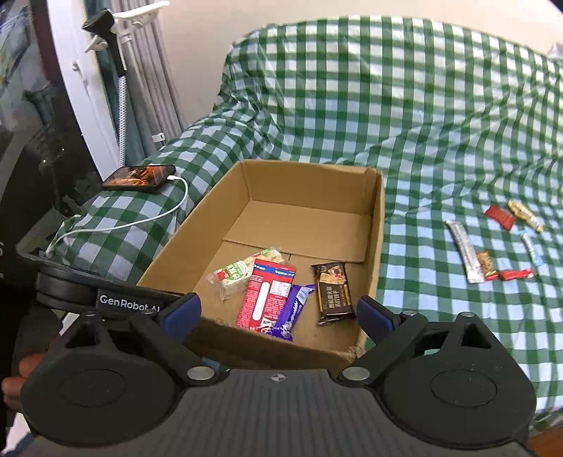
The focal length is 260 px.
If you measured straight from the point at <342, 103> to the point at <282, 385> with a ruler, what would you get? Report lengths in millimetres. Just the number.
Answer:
721
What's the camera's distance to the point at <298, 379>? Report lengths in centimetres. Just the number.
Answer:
5.5
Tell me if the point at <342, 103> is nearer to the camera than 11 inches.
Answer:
no
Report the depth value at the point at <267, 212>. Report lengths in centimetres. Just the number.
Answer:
53.0
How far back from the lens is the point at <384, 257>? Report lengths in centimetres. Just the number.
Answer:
44.3
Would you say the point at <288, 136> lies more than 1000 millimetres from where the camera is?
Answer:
no
